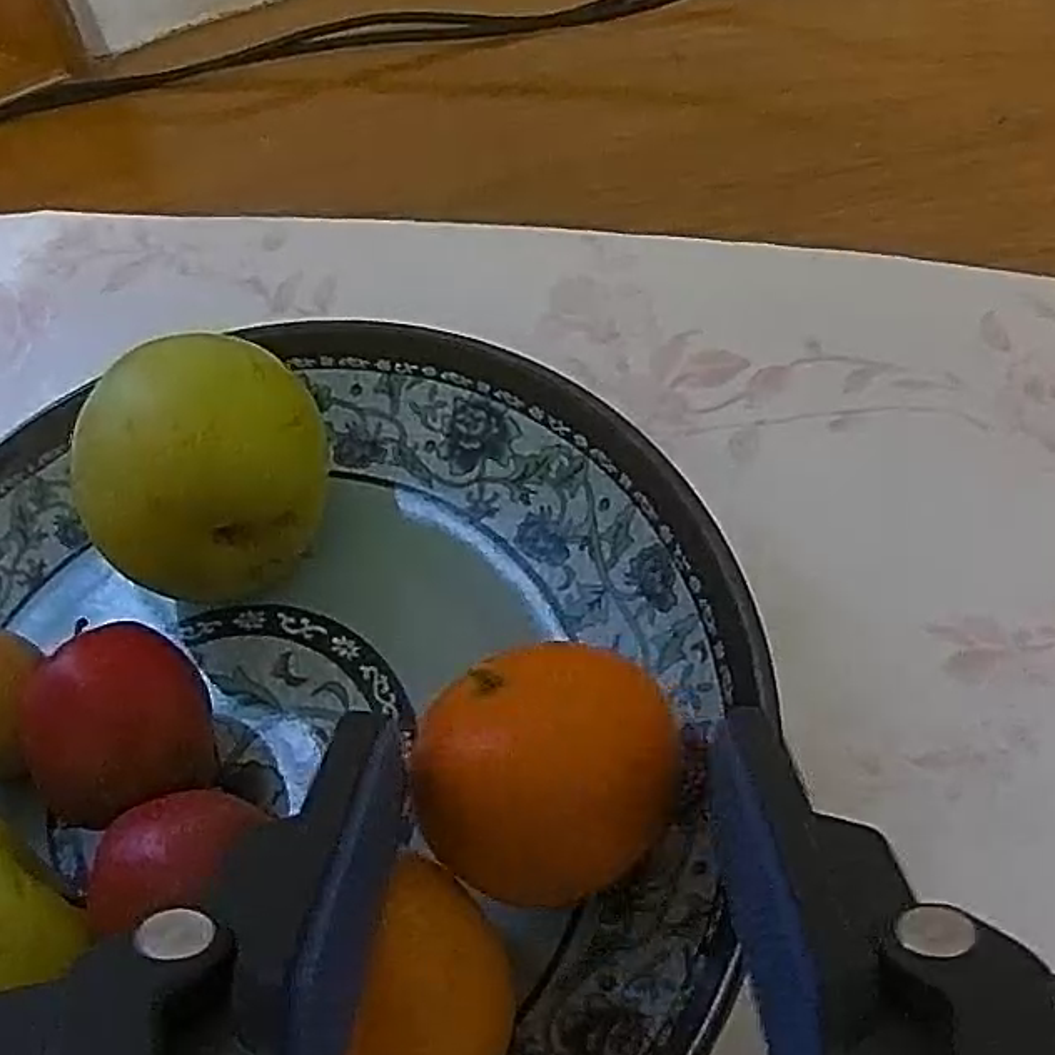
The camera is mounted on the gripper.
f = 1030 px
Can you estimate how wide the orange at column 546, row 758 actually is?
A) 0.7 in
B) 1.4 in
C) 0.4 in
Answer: B
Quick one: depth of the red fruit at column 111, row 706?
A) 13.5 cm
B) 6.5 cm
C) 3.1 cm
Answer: A
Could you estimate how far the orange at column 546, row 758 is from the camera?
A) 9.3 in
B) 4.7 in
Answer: B
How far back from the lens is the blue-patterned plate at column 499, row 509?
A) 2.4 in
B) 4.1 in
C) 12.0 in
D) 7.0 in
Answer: D
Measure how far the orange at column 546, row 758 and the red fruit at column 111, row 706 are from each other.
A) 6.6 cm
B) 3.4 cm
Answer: A
